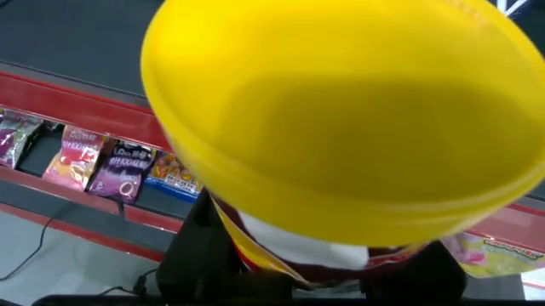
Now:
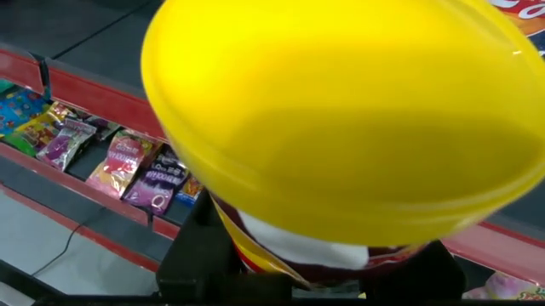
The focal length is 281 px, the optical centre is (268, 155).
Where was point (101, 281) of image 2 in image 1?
[83, 270]
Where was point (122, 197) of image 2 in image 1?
[86, 189]
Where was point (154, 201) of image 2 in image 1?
[122, 189]
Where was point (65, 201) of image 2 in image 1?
[30, 197]
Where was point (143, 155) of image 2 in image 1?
[102, 142]
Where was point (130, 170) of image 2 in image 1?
[91, 159]
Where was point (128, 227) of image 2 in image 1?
[103, 215]
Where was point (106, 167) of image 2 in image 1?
[63, 158]
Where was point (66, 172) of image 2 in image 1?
[18, 169]
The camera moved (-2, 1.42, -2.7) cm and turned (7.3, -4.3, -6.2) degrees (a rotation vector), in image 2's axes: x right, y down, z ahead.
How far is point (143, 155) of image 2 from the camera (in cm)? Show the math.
Same point in image 1: (102, 142)
Lens distortion: small
Without the rotation = (102, 142) rotated by (-7.3, 4.3, 6.2) degrees = (130, 162)
Shift in x = 130 - 143 = -13 px
Pixels from centre = 130 - 268 = -138 px
Depth = (focal length · move right - pixels from centre · move ahead) / shift = (281 · (-2) - (-138) · (-2.7)) / (-13) = (-562 - 372.6) / (-13) = -934.6 / (-13) = 71.9 cm
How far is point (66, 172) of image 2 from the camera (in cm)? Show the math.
Same point in image 1: (18, 169)
Lens distortion: small
Without the rotation = (18, 169) rotated by (-7.3, 4.3, 6.2) degrees = (50, 179)
Shift in x = 50 - 66 = -16 px
Pixels from centre = 50 - 268 = -218 px
Depth = (focal length · move right - pixels from centre · move ahead) / shift = (281 · (-2) - (-218) · (-2.7)) / (-16) = (-562 - 588.6) / (-16) = -1150.6 / (-16) = 71.9 cm
